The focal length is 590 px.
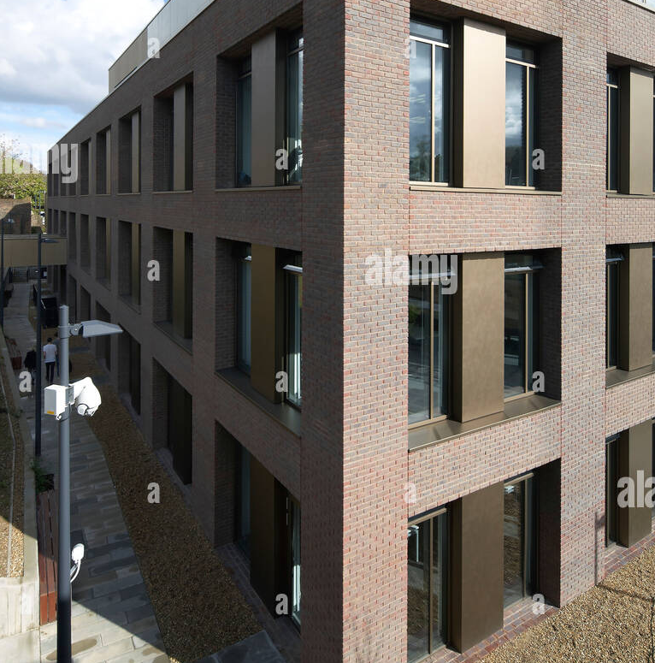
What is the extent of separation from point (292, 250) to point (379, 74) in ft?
10.4

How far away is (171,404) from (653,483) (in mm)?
13400

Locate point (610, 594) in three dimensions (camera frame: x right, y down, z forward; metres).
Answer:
(5.62, 5.22, 11.22)

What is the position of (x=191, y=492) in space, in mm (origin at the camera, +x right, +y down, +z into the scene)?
(-3334, 4029, 15666)

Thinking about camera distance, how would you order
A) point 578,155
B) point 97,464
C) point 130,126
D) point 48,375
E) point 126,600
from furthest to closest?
point 48,375, point 130,126, point 97,464, point 126,600, point 578,155

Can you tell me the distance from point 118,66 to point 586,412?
24992 millimetres

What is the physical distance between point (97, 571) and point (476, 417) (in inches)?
351

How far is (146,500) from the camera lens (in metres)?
16.5

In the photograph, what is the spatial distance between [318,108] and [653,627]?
1062 centimetres

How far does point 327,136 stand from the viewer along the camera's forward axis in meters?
8.29

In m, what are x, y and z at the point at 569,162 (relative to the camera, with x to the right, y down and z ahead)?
(4.48, -3.15, 10.34)

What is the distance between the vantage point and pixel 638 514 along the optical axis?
12602mm

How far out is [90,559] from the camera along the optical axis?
1393 cm

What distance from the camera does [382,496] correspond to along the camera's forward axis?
851cm

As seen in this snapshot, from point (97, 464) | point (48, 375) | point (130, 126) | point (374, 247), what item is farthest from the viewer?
point (48, 375)

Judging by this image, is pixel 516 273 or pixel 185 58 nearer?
pixel 516 273

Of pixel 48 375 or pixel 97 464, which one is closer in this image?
pixel 97 464

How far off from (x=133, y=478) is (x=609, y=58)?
16.1 m

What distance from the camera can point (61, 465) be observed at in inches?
322

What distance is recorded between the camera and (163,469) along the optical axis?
17.9m

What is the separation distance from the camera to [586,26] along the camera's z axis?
10460mm

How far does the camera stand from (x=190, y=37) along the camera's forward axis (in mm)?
14502
